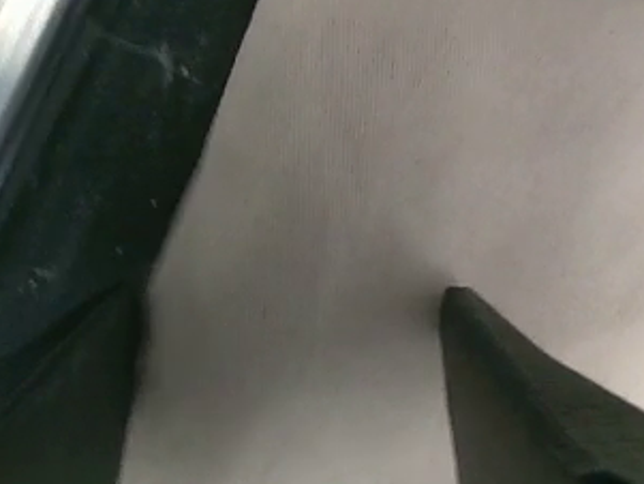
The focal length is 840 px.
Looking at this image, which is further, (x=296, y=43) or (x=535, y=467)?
(x=296, y=43)

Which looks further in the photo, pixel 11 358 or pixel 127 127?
pixel 127 127

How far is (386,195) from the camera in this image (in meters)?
0.148

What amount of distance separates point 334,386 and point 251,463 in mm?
21

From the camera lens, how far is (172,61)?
0.148 meters

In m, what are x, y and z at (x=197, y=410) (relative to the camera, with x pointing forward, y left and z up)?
(0.154, 0.022, -0.030)

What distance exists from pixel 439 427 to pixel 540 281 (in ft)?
0.109

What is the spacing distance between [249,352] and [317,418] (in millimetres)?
18

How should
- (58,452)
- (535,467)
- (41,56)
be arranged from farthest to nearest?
1. (41,56)
2. (58,452)
3. (535,467)

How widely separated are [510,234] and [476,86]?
0.028 m

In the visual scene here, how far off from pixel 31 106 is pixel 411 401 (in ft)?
0.284

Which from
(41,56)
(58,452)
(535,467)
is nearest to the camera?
(535,467)

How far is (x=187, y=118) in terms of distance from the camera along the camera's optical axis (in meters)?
0.151

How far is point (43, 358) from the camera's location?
0.359ft

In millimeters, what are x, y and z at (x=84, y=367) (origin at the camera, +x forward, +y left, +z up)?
(116, 32, -17)

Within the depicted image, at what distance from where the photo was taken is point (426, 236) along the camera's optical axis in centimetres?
15.1

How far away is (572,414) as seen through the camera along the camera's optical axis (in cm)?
9.0

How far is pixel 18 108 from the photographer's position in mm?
139

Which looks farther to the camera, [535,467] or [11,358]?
[11,358]

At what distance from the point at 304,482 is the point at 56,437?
0.066 meters

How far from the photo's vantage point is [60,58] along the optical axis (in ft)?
0.474

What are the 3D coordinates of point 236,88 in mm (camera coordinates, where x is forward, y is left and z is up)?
(143, 15, 26)

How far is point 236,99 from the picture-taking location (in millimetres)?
144
